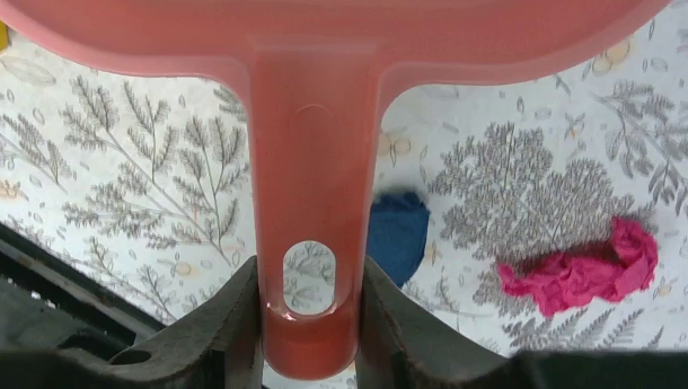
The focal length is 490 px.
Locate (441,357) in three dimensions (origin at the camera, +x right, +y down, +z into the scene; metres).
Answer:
(0.015, 0.025, 0.074)

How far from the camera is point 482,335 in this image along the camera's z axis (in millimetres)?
325

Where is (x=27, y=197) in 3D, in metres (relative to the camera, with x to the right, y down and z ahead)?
(-0.157, 0.002, 0.231)

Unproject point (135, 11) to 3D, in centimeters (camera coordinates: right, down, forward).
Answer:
(-4.2, -3.7, 9.7)

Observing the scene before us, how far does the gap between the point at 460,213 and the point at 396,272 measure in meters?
0.05

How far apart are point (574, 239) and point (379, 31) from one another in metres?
0.23

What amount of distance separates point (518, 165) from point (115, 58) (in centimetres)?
20.0

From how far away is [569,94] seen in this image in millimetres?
224

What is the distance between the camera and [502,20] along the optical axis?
0.10m

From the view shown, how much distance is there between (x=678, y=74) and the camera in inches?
8.80

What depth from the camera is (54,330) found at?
0.29 metres

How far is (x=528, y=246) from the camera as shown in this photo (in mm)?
279

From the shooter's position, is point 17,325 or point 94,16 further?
point 17,325

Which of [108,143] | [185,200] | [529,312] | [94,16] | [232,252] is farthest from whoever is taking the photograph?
[529,312]

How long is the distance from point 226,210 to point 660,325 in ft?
0.97

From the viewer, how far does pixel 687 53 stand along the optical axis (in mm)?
218

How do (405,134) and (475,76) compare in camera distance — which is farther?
(405,134)

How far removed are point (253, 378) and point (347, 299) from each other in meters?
0.03

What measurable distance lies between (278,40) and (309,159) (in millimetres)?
25

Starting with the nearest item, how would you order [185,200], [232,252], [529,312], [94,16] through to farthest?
[94,16], [185,200], [232,252], [529,312]

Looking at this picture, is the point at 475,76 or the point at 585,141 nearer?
the point at 475,76

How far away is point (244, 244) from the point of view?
0.26 m

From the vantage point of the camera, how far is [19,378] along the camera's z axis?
0.104 feet
